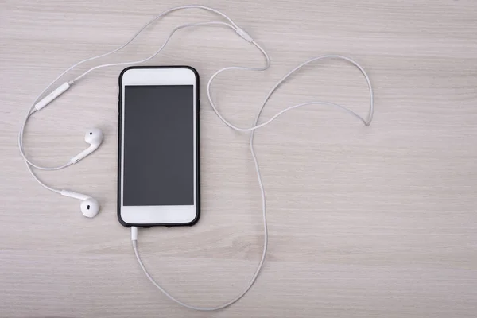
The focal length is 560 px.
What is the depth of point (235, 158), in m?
0.497
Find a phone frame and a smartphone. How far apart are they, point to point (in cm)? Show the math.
Phone frame: pixel (157, 211), depth ≈ 48.2 cm
Smartphone: pixel (157, 147), depth ≈ 49.1 cm
Offset across the image ≈ 5.6 cm
Depth offset = 49.1 - 48.2 = 0.9 cm
Total distance = √(offset across the image² + depth offset²) = √(5.6² + 0.9²) = 5.7 cm
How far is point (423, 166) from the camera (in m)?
0.498
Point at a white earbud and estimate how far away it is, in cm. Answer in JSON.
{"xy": [86, 203], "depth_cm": 47.6}
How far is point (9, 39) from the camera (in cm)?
51.1
